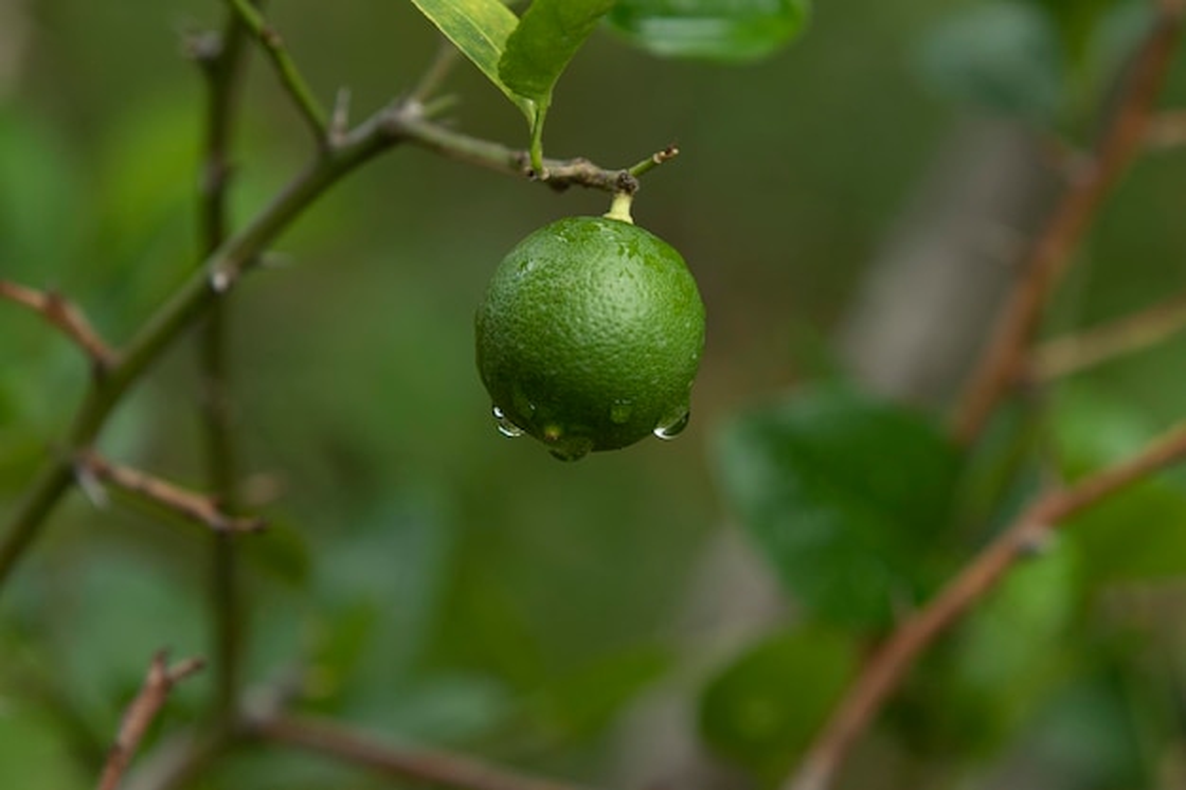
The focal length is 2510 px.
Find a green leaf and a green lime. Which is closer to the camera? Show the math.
Green leaf: at (842, 499), depth ~ 62.2 cm
Green lime: at (590, 336), depth ~ 42.8 cm
Compare the depths: 42.8 < 62.2
Closer to the camera: green lime
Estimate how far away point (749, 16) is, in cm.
50.5
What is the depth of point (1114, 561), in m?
0.62
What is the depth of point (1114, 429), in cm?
63.5
